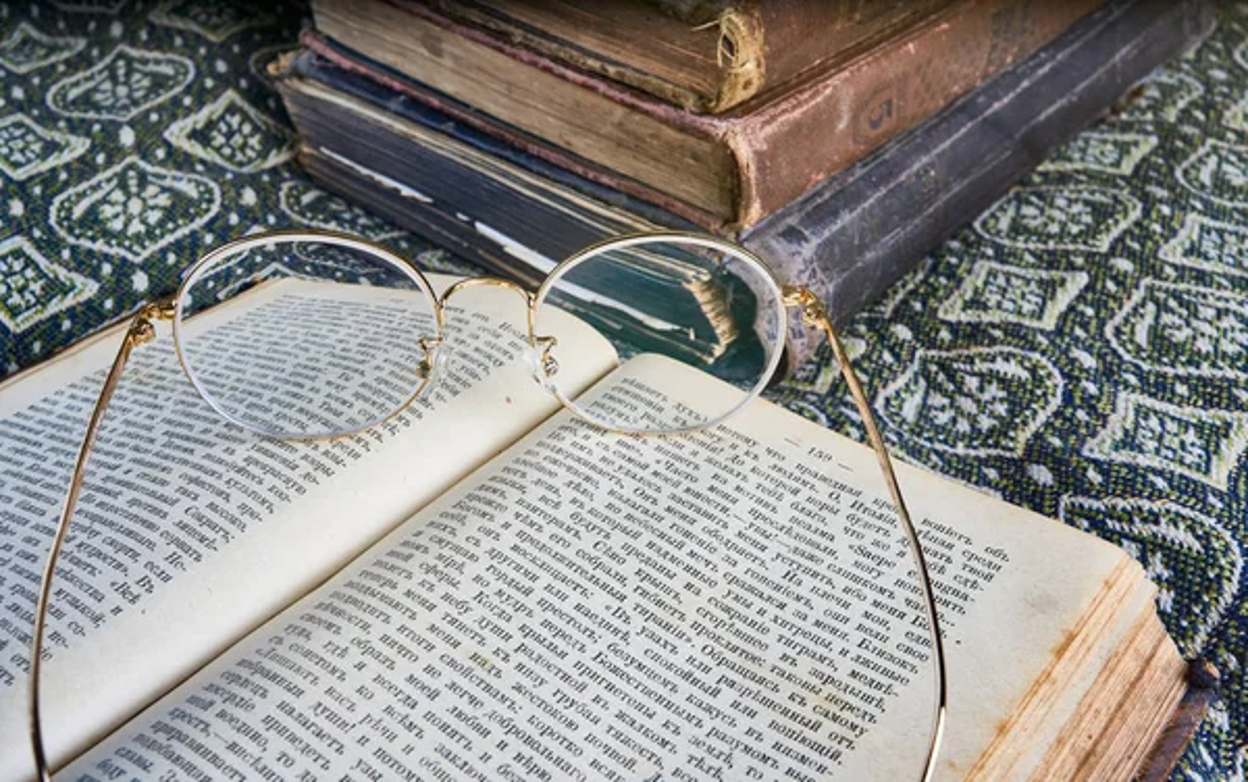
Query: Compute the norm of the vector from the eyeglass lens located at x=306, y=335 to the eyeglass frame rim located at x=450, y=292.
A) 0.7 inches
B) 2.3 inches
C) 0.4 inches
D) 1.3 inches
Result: D
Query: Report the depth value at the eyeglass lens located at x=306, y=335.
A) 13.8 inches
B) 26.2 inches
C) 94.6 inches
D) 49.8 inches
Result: A
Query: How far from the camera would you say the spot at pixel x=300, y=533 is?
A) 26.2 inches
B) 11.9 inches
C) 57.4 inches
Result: B
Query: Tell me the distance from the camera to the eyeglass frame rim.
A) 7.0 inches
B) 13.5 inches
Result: B
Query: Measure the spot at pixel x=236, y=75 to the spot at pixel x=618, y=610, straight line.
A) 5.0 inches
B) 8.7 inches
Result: B
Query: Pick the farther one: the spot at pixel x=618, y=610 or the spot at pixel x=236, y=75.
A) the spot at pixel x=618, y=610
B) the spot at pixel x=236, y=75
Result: B
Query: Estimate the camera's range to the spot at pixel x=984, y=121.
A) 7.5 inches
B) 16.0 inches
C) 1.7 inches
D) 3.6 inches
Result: B
